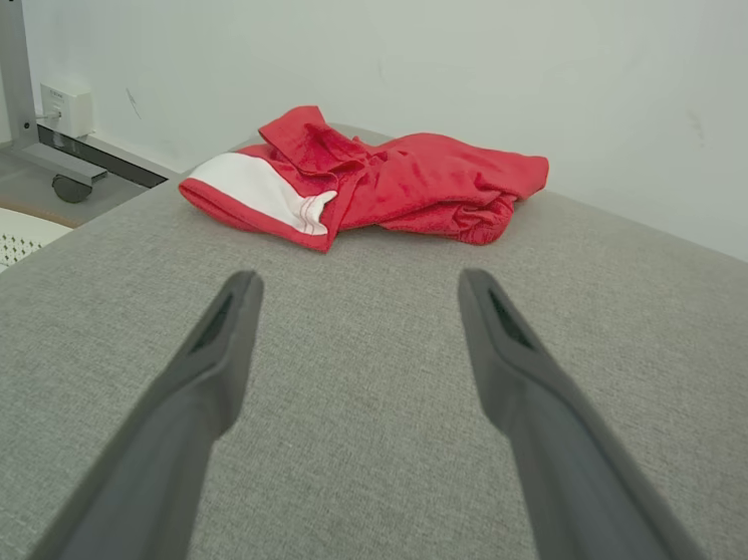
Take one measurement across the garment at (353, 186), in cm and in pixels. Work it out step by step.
Physical span ~ 21.7 cm
Edges: (215, 156), (508, 221)
Span in pixels = sqrt((508 - 215)**2 + (221 - 156)**2) = 300 px
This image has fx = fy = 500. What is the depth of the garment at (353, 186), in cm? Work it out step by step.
Depth = focal length * physical span / span in pixels = 500 * 21.7 / 300 = 36.2 cm
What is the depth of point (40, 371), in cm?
23.0
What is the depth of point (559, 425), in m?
0.067
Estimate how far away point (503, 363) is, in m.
0.078
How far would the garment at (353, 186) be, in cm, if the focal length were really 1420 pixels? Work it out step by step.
Depth = focal length * physical span / span in pixels = 1420 * 21.7 / 300 = 102.7 cm
